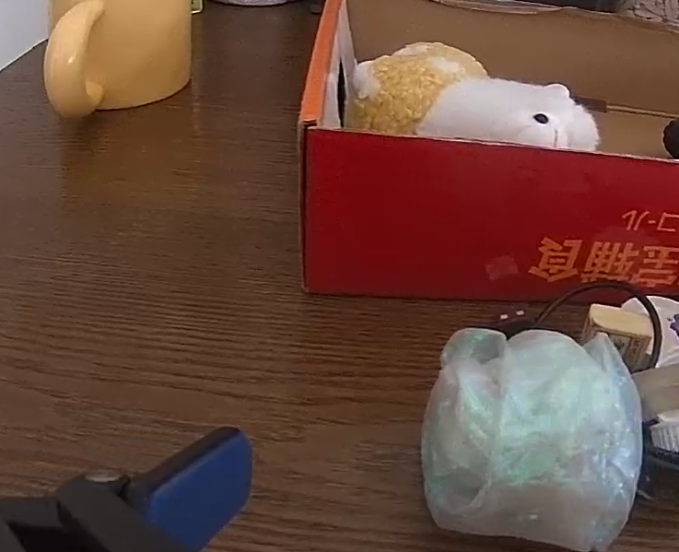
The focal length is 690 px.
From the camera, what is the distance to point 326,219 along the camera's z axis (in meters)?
0.243

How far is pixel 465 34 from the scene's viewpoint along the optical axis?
417mm

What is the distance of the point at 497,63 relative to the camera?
1.401 ft

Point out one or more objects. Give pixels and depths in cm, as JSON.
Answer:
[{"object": "red box", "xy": [568, 239], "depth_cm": 24.3}, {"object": "table", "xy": [16, 294], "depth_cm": 26.1}, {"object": "plush toy", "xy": [476, 105], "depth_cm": 29.2}, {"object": "yellow mug", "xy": [122, 45], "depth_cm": 37.6}]

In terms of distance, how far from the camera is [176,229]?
0.301 m

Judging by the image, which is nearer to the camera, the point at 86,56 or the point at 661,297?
the point at 661,297

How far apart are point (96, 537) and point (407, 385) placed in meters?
0.160

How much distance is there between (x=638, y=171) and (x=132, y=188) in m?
0.233

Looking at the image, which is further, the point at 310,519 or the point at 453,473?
the point at 310,519

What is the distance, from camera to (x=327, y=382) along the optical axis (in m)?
0.230

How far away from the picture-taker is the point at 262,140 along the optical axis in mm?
373

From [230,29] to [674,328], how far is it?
1.435ft

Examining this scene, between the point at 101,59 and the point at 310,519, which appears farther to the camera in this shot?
the point at 101,59

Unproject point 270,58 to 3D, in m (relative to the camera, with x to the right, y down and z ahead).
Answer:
(-0.054, -0.156, 0.483)

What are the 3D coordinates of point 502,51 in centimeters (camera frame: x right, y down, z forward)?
(10.3, -14.7, 42.2)

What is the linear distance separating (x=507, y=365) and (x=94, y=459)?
128 millimetres

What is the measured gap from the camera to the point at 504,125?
28.2 cm

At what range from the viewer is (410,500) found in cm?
19.2
